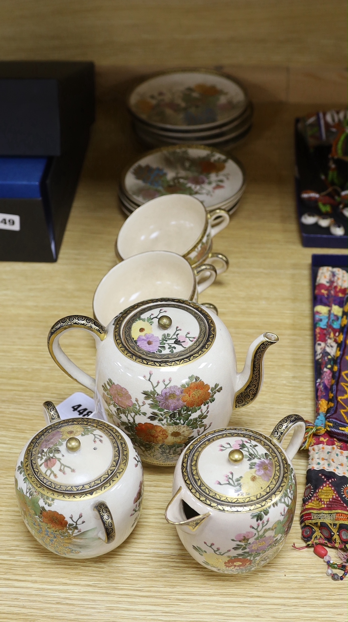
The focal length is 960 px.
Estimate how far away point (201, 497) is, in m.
0.638
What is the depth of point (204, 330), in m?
0.716
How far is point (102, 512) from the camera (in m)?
0.640
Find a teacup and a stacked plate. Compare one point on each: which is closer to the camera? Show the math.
Teacup: at (149, 281), depth: about 86.7 cm
Stacked plate: at (183, 177), depth: about 105.6 cm
Compare the depths: 86.7 < 105.6
Closer: teacup
